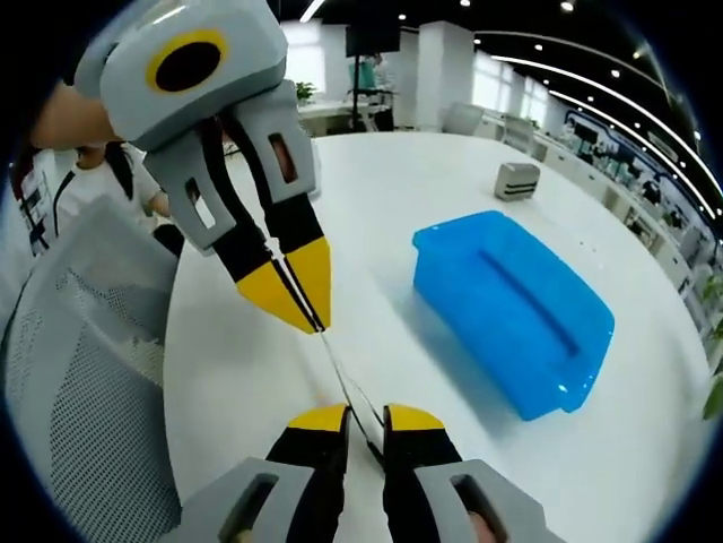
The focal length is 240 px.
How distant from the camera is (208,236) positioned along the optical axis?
0.305 ft

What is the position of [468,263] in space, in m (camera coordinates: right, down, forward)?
(0.106, -0.026, 0.229)

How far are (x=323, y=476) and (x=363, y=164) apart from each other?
479 millimetres

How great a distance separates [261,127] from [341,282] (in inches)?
5.95

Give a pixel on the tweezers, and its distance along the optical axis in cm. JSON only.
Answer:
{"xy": [337, 369], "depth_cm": 15.8}

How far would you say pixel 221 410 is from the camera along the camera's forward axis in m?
0.13

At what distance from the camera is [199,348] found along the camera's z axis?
0.16 m

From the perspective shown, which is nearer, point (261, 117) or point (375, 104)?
point (261, 117)

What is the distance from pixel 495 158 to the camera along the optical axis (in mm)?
556

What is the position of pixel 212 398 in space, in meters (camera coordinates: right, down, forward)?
(-0.110, 0.079, 0.135)

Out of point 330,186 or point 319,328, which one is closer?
point 319,328

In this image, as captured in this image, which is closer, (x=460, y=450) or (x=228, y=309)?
(x=460, y=450)

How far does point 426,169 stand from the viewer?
0.42 m

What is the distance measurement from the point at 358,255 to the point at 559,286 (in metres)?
0.20

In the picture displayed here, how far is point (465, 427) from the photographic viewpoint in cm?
12.9

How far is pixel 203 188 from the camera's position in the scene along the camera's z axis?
8.2 centimetres

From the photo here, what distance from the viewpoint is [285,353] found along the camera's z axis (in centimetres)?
16.5
